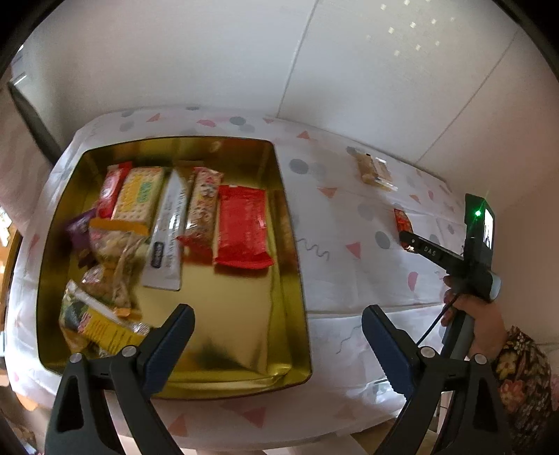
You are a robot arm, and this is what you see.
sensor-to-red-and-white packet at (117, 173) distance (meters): 0.218
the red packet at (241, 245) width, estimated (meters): 0.052
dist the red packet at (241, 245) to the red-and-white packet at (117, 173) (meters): 0.202
